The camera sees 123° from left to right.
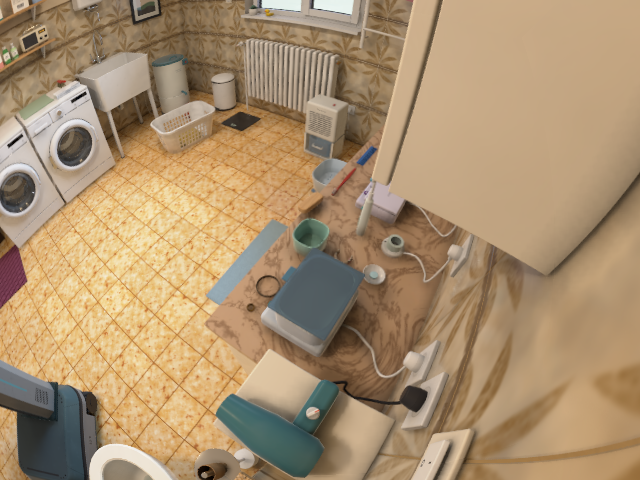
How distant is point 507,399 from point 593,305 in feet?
0.35

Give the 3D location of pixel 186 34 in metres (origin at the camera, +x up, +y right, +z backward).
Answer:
(2.404, -1.562, -2.675)

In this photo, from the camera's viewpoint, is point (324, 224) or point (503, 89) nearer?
point (503, 89)

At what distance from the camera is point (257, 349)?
2.174ft

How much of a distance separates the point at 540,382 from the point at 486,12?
254 millimetres

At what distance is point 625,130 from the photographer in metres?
0.11

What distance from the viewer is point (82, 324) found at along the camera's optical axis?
1.40m

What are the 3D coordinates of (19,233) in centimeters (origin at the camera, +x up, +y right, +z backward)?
(5.4, -249.7, -158.3)

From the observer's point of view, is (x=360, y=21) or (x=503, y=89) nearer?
(x=503, y=89)

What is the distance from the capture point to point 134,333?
143.0 centimetres

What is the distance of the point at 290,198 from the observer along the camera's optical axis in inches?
85.32

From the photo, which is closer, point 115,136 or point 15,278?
point 15,278

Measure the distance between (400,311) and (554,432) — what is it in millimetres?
647

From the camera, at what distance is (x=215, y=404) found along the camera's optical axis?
4.162 feet

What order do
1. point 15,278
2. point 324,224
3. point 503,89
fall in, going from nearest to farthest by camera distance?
point 503,89 < point 324,224 < point 15,278

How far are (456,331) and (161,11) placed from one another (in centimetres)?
371.5

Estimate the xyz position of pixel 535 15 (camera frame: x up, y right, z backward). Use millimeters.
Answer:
(134, 128, -109)

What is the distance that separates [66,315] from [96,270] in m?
0.38

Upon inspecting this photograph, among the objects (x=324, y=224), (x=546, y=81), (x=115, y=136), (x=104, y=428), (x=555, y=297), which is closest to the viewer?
(x=546, y=81)

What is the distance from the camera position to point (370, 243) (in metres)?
0.89

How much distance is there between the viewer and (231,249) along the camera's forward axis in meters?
1.85

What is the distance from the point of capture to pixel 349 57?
210.5 centimetres

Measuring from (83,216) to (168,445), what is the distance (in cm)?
187.4
